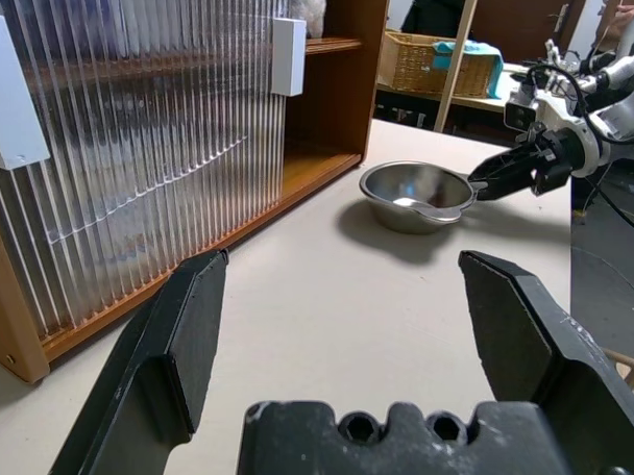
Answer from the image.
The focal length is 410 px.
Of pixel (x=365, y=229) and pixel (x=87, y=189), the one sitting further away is pixel (x=365, y=229).
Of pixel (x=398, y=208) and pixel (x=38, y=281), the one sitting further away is pixel (x=398, y=208).
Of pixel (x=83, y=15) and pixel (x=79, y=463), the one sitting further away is pixel (x=83, y=15).
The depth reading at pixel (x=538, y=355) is 7 centimetres.
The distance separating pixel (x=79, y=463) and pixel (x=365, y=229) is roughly 38 centimetres.
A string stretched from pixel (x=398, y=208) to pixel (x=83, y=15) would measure 29 centimetres.
